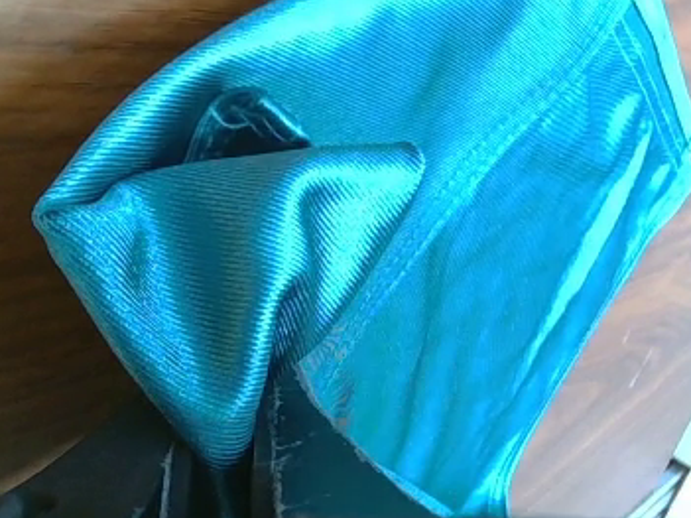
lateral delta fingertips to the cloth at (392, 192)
Right by 2.7 cm
